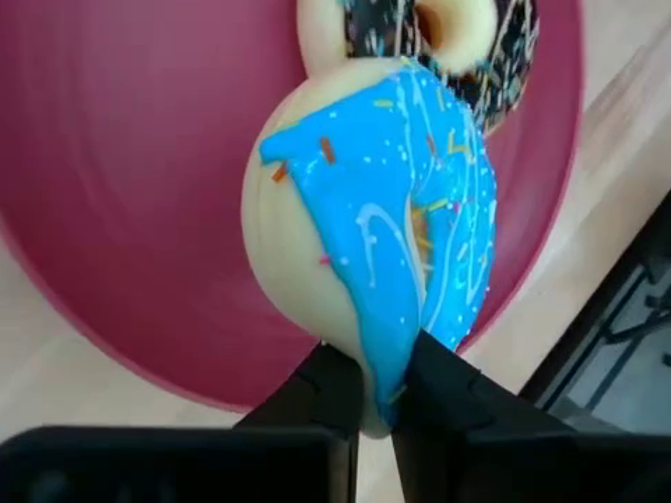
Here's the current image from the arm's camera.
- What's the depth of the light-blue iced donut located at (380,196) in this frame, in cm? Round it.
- That's 8 cm.
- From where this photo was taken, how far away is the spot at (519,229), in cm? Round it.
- Around 19 cm.
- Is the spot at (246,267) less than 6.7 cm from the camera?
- no
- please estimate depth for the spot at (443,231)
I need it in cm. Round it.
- 9 cm or so.
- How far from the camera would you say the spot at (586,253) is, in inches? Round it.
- Close to 10 in.
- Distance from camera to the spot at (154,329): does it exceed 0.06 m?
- yes
